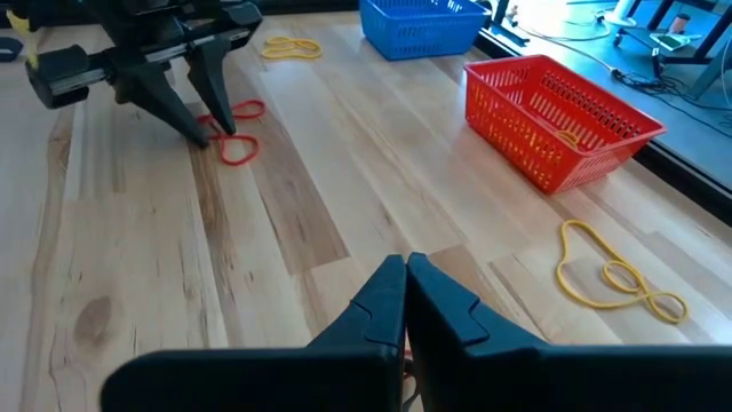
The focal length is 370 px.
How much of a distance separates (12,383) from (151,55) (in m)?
0.234

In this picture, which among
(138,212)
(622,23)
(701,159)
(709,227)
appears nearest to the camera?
(138,212)

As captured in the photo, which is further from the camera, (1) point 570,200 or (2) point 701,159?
(2) point 701,159

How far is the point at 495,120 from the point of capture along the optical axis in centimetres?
34.8

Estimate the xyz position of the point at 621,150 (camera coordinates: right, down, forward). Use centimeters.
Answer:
(20.4, -4.6, 30.4)

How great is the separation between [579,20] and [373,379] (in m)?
4.220

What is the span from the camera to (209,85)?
1.054ft

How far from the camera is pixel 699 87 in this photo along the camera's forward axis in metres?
2.524

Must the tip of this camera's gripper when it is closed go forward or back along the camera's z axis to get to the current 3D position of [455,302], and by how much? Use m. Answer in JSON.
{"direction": "back", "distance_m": 0.036}

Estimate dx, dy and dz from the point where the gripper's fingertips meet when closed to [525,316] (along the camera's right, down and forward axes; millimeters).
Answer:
(87, 52, 129)

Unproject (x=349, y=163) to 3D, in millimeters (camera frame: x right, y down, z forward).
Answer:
(-21, -38, 328)

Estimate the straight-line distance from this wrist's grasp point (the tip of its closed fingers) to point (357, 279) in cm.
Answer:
14.0

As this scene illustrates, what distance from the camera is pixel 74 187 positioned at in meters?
0.275

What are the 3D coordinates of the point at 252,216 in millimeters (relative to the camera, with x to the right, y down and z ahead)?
(-89, 8, 273)

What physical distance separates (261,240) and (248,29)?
0.207 metres

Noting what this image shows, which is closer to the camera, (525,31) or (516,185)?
(516,185)

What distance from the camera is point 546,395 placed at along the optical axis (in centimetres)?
3.6

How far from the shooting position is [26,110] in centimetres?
33.4

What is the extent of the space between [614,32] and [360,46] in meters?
3.683

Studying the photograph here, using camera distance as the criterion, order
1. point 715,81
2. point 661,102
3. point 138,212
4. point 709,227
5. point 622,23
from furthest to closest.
1. point 622,23
2. point 715,81
3. point 661,102
4. point 709,227
5. point 138,212

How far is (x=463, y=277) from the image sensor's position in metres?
0.255

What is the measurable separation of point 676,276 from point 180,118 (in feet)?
1.328

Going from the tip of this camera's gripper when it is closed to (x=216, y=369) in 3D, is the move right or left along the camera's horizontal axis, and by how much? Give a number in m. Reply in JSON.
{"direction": "left", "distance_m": 0.025}

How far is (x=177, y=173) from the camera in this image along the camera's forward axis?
0.972 feet

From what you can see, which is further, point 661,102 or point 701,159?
point 661,102

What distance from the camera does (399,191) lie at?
30.9 centimetres
